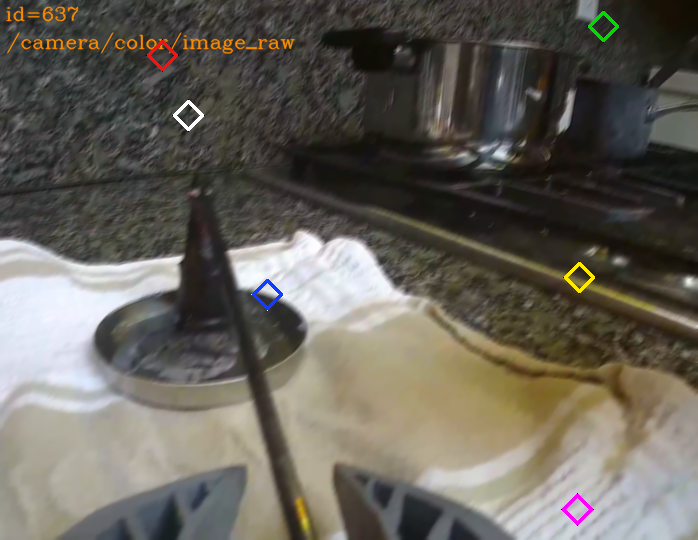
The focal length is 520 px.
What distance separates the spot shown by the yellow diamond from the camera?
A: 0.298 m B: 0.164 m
A: 0.298 m
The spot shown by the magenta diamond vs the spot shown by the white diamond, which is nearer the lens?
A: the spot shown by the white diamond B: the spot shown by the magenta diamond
B: the spot shown by the magenta diamond
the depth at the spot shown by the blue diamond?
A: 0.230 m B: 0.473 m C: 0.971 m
A: 0.230 m
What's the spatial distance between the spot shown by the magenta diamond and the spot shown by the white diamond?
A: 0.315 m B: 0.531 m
B: 0.531 m
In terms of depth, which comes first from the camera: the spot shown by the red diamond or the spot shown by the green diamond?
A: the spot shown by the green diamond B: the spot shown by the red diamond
B: the spot shown by the red diamond
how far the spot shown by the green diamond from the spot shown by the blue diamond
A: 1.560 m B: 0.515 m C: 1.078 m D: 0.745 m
C: 1.078 m
